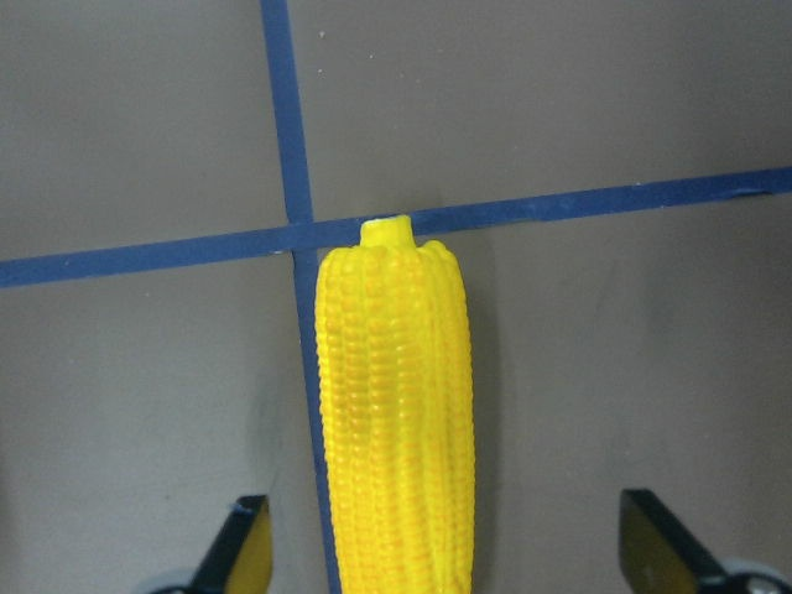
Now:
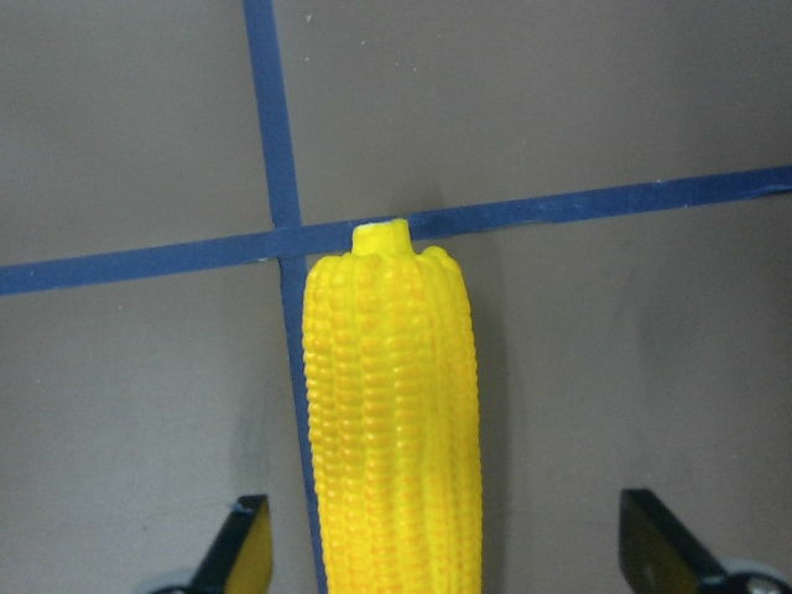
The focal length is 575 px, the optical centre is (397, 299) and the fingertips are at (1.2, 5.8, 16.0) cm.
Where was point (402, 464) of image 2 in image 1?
[404, 432]
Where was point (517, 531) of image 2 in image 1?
[507, 502]
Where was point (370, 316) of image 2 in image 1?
[377, 300]
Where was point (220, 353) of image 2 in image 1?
[238, 337]
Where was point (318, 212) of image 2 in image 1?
[329, 209]
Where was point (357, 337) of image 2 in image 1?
[364, 318]
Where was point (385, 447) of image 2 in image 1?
[389, 417]
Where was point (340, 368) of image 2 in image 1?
[350, 346]
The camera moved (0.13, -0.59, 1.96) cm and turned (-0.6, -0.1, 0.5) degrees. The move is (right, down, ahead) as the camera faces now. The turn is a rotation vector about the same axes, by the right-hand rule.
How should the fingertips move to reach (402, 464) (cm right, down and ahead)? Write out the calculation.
Match in image 1: (404, 432)
Lens distortion: small
Corrected for the turn = (404, 432) rotated by (0.6, 0.1, -0.5) degrees = (406, 426)
Shift in y = 426 - 464 = -38 px
Pixels from centre = 426 - 299 = 127 px
Depth = (focal length * move down - pixels from centre * move ahead) / shift = (575 * (-0.59) - 127 * 1.96) / (-38) = (-339.25 - 248.92) / (-38) = -588.17 / (-38) = 15.5 cm
Right of the camera = (x - centre x) * depth / focal length = (402 - 397) * 15.5 / 575 = 0.1 cm
Down from the camera = (y - centre y) * depth / focal length = (464 - 299) * 15.5 / 575 = 4.4 cm
Offset = (right, down, depth) - fingertips = (0.1, 4.4, 15.5) - (1.2, 5.8, 16.0) = (-1.1, -1.4, -0.5) cm
If I closed now, would that point be between the fingertips? maybe
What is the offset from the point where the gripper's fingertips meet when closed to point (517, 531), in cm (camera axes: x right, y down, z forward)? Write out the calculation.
Match in image 1: (507, 502)
Lens distortion: small
Corrected for the turn = (507, 502) rotated by (0.6, 0.1, -0.5) degrees = (509, 494)
Shift in y = 494 - 531 = -37 px
Pixels from centre = 494 - 299 = 195 px
Depth = (focal length * move down - pixels from centre * move ahead) / shift = (575 * (-0.59) - 195 * 1.96) / (-37) = (-339.25 - 382.2) / (-37) = -721.45 / (-37) = 19.5 cm
Right of the camera = (x - centre x) * depth / focal length = (517 - 397) * 19.5 / 575 = 4.1 cm
Down from the camera = (y - centre y) * depth / focal length = (531 - 299) * 19.5 / 575 = 7.9 cm
Offset = (right, down, depth) - fingertips = (4.1, 7.9, 19.5) - (1.2, 5.8, 16.0) = (2.9, 2.1, 3.5) cm
If I closed now, would that point be between the fingertips? no
